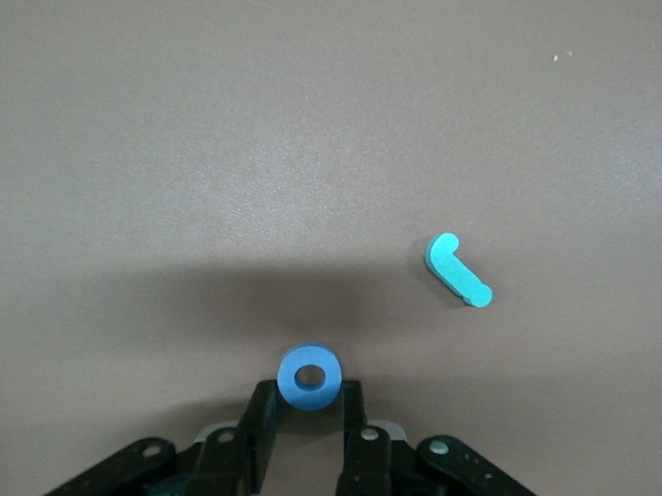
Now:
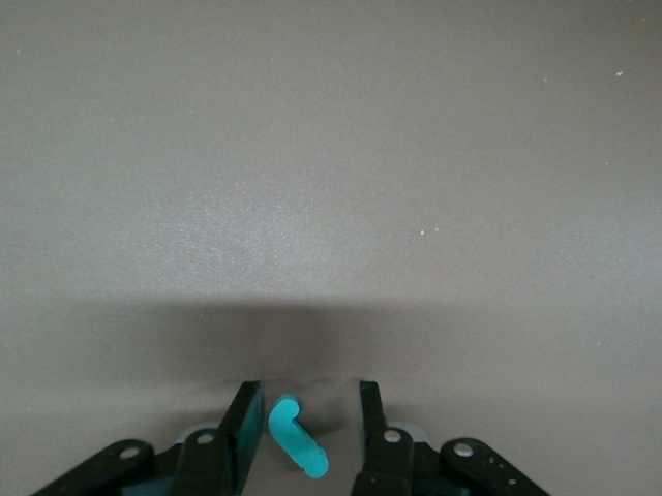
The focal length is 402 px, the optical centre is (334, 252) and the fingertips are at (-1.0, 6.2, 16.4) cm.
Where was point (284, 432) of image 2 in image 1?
[447, 265]
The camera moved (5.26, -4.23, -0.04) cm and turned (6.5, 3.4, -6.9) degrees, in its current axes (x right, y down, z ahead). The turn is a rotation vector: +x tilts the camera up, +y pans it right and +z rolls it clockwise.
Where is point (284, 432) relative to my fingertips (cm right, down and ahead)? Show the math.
Same point in image 1: (447, 265)
Lens distortion: small
Corrected for the turn = (447, 265) rotated by (-6.5, -3.4, 6.9) degrees = (418, 322)
Disparity in x = 418 − 284 = 134 px
Pixels from centre = 418 − 334 = 84 px
Depth = (focal length × move right − pixels from centre × move ahead) / disparity = (402 × 5.26 − 84 × (-0.04)) / 134 = (2114.52 − (-3.36)) / 134 = 2117.88 / 134 = 15.8 cm
Right of the camera = (x − centre x) × depth / focal length = (284 − 334) × 15.8 / 402 = -2.0 cm
Down from the camera = (y − centre y) × depth / focal length = (432 − 252) × 15.8 / 402 = 7.1 cm
Offset = (right, down, depth) − fingertips = (-2.0, 7.1, 15.8) − (-1.0, 6.2, 16.4) = (-1.0, 0.9, -0.6) cm
Is that point where the fingertips would close? yes
